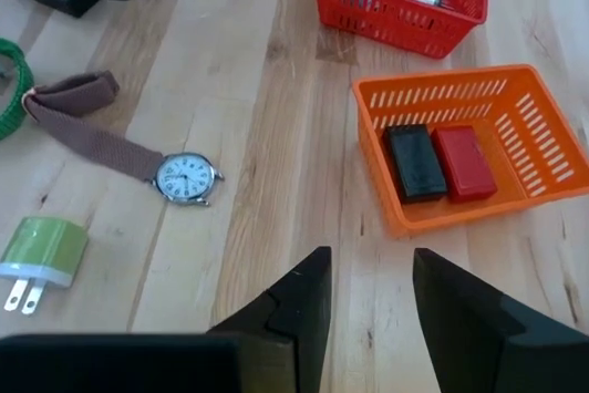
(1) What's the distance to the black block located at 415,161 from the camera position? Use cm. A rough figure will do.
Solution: Maybe 27 centimeters.
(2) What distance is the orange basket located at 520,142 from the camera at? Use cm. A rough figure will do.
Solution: It's about 30 centimeters away.
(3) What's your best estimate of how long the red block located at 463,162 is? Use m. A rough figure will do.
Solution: I'd put the red block located at 463,162 at 0.06 meters.
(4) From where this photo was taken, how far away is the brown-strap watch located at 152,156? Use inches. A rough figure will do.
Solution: It's about 10 inches away.
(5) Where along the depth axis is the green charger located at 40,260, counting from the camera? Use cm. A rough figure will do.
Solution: Looks like 19 centimeters.
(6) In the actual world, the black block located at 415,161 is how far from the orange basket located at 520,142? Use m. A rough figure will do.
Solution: Looks like 0.10 meters.
